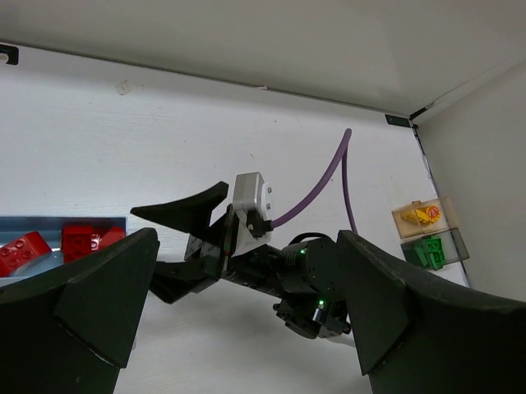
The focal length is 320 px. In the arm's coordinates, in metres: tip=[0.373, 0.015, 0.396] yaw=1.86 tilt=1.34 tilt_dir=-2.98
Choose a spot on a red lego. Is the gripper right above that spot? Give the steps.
Red lego: at (29, 246)
Spot straight below the gripper: (124, 308)
Offset right in the image ≈ -0.129 m
Offset up in the image ≈ 0.062 m
Image right, in the arm's axes = (cos(yaw), sin(yaw)) = (cos(1.86), sin(1.86)) = (-0.285, 0.958)
Image up, in the arm's axes = (-sin(yaw), cos(yaw)) = (-0.958, -0.285)
Move = offset right · image right + offset up · image up = -0.129 · (-0.285, 0.958) + 0.062 · (-0.958, -0.285) = (-0.023, -0.141) m
New position = tip + move = (0.373, 0.015) + (-0.023, -0.141) = (0.350, -0.126) m
Length of the move = √((-0.023)² + (-0.141)²) = 0.143 m
Lined up (within 0.02 m)? 0.143 ≥ 0.02, so no
